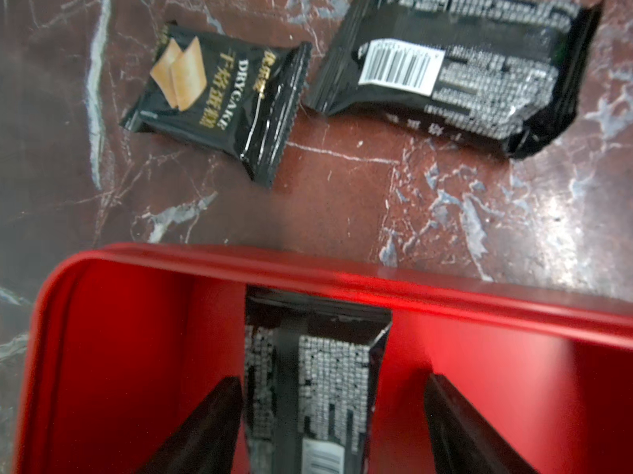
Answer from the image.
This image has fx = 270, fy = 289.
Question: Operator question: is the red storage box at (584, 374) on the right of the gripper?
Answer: yes

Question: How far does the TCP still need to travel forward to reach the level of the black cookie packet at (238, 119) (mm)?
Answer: approx. 53 millimetres

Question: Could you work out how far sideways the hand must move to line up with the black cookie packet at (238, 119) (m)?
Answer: left: 0.037 metres

